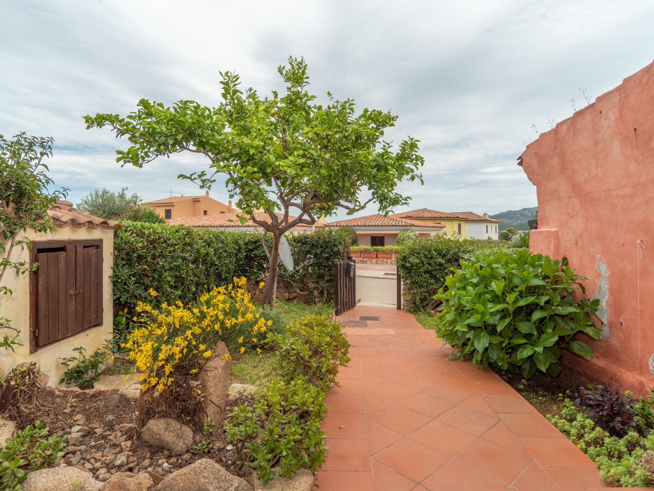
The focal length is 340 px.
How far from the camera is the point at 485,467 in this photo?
235 centimetres

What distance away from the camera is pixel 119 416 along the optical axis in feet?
9.72

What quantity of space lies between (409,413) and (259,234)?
22.8ft

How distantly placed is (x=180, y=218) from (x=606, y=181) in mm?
33607

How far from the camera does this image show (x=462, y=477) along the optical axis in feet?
7.37

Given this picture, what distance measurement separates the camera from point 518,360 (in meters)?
3.85

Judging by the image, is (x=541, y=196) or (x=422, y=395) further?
(x=541, y=196)

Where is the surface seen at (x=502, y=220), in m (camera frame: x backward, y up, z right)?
(-61.56, 4.50, 31.92)

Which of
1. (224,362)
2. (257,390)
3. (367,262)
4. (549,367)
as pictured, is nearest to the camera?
(257,390)

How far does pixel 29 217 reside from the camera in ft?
9.30

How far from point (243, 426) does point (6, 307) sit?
8.67ft

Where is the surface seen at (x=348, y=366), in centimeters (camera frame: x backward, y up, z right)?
(-448, -160, 29)

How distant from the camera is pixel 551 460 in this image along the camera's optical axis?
7.99ft

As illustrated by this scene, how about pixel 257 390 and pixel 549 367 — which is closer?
pixel 257 390

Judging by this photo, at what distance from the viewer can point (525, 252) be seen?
4.26 meters

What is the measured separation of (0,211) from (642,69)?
574 cm

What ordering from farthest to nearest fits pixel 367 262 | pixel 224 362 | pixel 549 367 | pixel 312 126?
pixel 367 262 > pixel 312 126 > pixel 549 367 > pixel 224 362

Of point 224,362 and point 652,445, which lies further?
point 224,362

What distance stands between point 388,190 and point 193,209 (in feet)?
115

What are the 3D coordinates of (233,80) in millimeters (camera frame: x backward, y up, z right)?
(-6199, 3027, -1717)

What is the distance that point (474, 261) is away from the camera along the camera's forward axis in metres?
4.79

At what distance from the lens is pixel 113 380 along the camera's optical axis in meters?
3.97

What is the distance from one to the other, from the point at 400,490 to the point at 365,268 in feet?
60.8
